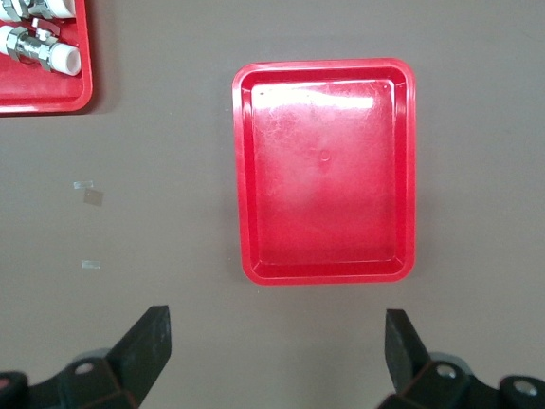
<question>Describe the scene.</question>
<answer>An empty, shiny red tray sits on a plain grey surface. At the top left, part of another red tray holds metal fittings with white ends. Two black gripper fingers reach in from the bottom corners, and a few small bits of tape are stuck to the surface on the left.</answer>
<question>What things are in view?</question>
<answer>Red trays, metal valves with white ends, tape bits, black gripper fingers</answer>
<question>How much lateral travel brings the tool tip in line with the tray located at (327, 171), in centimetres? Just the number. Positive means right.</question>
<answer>+4.8</answer>
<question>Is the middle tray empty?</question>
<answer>Yes, it's empty.</answer>
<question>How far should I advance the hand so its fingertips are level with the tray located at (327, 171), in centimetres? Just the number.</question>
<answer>40.9</answer>
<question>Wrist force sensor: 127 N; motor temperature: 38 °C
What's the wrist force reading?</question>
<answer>127 N</answer>
